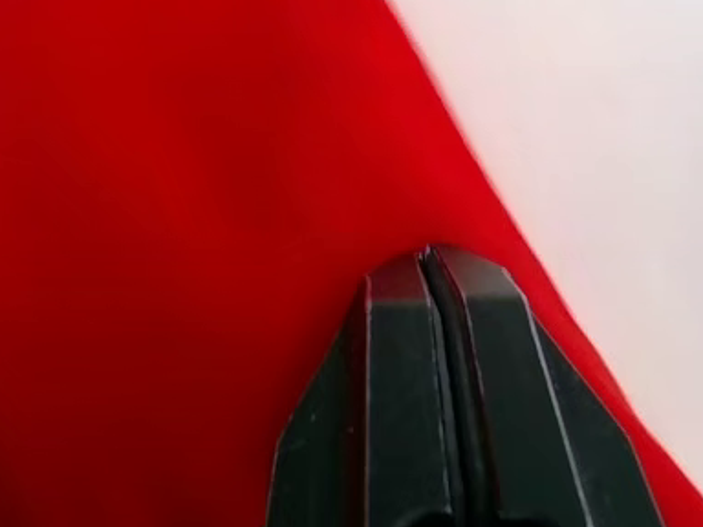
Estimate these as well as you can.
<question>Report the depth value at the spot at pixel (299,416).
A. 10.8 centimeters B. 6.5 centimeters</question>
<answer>B.</answer>
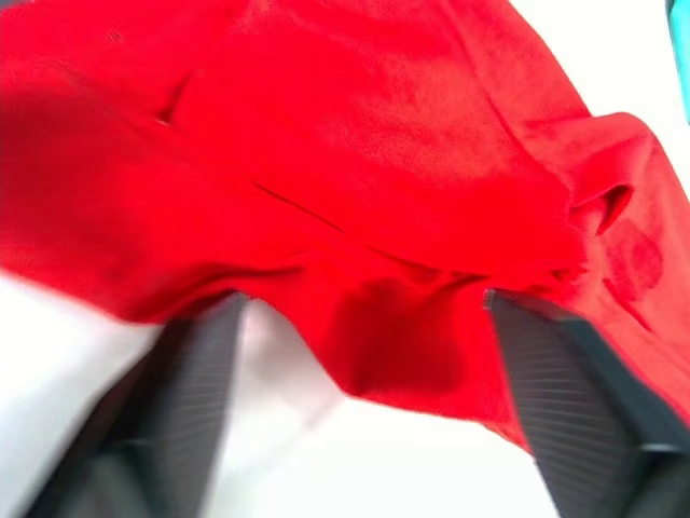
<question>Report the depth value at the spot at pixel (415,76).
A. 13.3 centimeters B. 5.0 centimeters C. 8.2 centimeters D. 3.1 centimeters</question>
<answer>A.</answer>
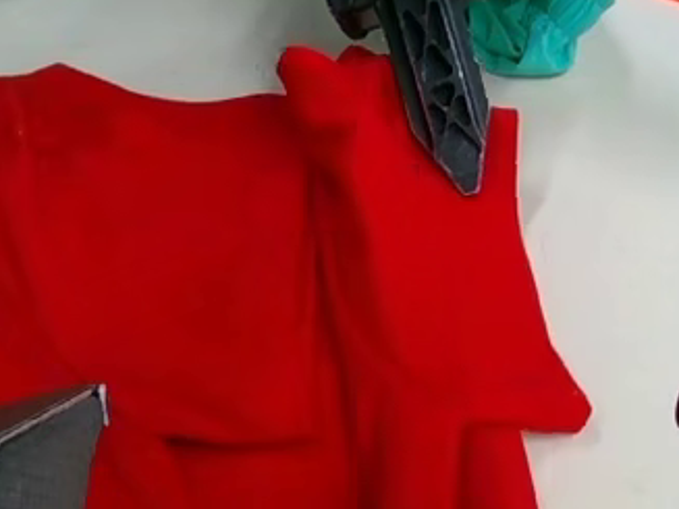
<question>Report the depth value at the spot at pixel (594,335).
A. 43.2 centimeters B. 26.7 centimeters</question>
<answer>B.</answer>
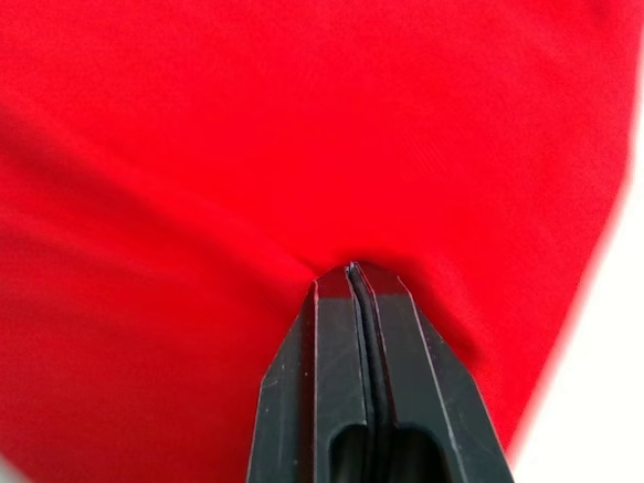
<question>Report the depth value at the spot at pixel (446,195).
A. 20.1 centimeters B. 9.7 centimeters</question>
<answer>B.</answer>
